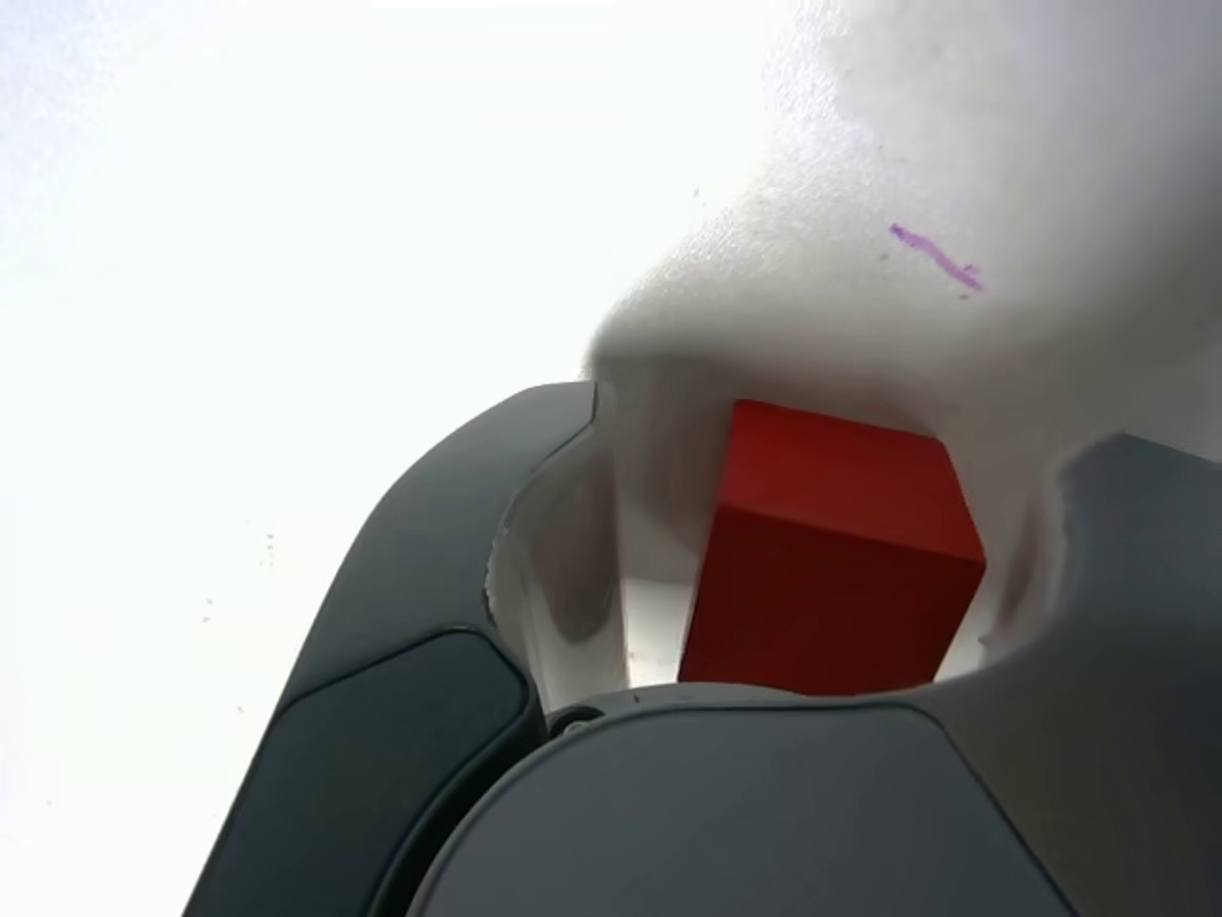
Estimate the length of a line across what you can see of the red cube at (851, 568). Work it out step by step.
Physical span ~ 4.0 cm
Endpoints: (711, 539), (972, 593)
Span in pixels = sqrt((972 - 711)**2 + (593 - 539)**2) = 267 px
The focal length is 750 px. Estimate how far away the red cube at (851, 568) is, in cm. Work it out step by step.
Depth = focal length * physical span / span in pixels = 750 * 4.0 / 267 = 11.2 cm
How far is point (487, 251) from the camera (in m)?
0.143
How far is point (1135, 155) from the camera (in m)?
0.112
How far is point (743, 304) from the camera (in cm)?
13.7
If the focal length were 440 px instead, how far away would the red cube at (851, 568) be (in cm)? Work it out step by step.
Depth = focal length * physical span / span in pixels = 440 * 4.0 / 267 = 6.6 cm
